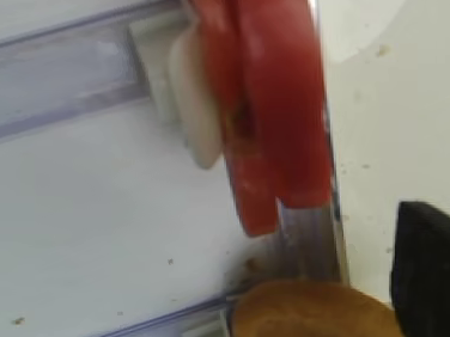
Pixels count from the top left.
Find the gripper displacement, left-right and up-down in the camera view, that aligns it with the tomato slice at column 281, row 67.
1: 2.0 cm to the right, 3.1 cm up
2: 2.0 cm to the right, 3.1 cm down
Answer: 1: 2.0 cm to the right, 3.1 cm up
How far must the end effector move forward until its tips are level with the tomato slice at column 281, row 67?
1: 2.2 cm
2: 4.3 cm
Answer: 1: 2.2 cm
